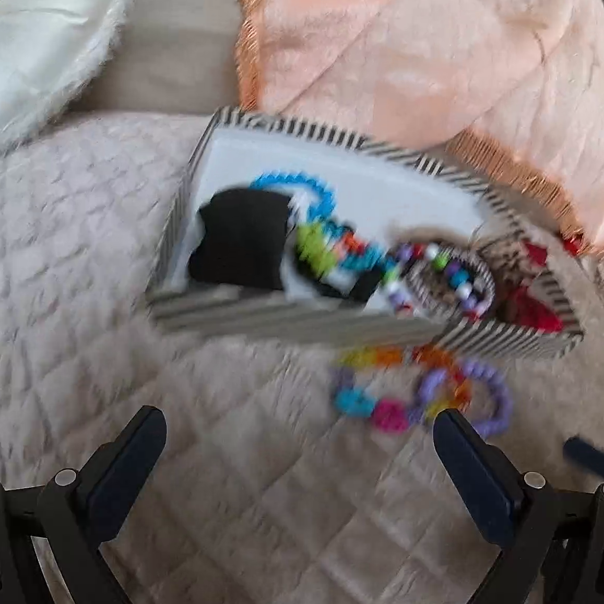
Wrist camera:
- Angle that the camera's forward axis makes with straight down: 44°
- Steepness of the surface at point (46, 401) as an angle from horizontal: 0°
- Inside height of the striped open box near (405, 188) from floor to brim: 3.2 centimeters
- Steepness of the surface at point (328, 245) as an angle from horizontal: 23°
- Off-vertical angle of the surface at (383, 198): 87°
